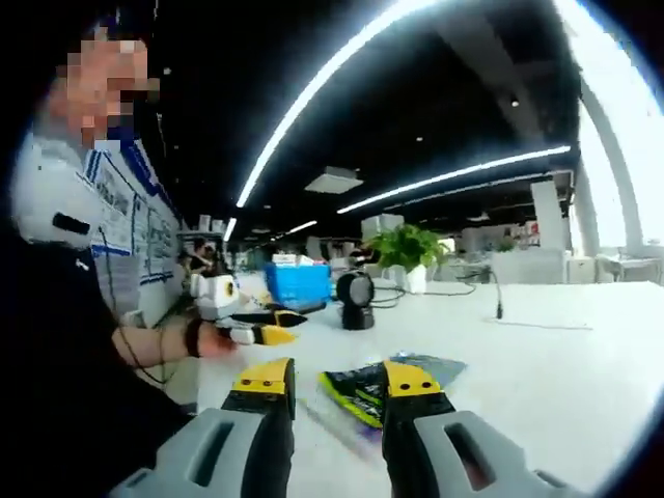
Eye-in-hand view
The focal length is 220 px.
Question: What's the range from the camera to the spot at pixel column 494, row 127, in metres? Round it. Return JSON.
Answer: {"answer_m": 2.21}

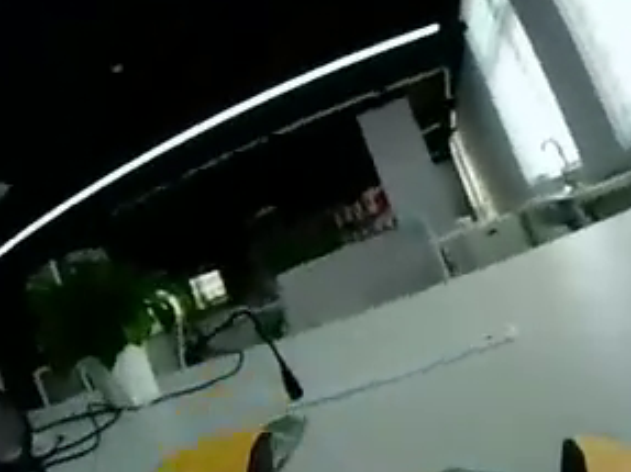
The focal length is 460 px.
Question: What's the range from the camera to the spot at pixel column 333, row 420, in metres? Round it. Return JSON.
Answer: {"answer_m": 0.41}

